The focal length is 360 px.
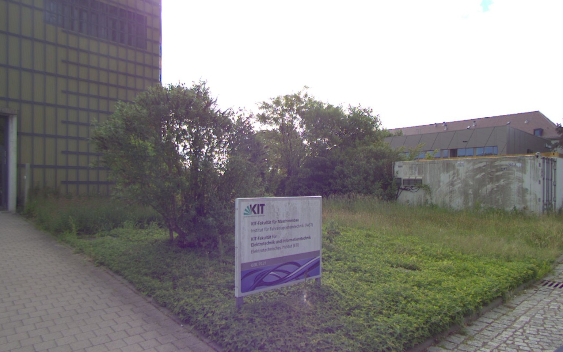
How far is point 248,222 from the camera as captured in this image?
12.4 ft

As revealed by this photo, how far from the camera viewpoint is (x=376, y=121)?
2450 centimetres

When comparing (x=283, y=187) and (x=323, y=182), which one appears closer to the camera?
(x=323, y=182)

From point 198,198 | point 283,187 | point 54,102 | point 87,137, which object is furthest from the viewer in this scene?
point 283,187

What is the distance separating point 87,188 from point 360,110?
16.9 metres

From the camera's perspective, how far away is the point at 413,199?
58.1 ft

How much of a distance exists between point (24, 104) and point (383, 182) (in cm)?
1644

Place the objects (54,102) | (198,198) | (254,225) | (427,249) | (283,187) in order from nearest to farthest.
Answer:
1. (254,225)
2. (198,198)
3. (427,249)
4. (54,102)
5. (283,187)

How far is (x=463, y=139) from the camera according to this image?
5891 centimetres

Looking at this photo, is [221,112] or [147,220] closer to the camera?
[221,112]

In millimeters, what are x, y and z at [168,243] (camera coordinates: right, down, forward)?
(-2283, 1311, 7150)

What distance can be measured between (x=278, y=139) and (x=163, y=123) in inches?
664

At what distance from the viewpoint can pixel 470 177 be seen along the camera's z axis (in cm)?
1590

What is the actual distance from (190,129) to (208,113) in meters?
0.48

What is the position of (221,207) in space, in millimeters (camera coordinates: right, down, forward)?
(-1210, 597, 7171)

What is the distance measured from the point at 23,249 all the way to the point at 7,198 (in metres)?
8.40

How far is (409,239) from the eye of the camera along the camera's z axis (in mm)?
8699

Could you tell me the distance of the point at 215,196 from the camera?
6.70 metres

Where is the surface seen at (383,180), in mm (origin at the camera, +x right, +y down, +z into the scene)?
(5269, 213, 19196)

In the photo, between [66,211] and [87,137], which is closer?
[87,137]

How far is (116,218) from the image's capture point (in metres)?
8.62

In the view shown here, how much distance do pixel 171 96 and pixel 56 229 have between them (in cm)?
466

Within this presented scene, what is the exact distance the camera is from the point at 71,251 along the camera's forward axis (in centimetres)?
631
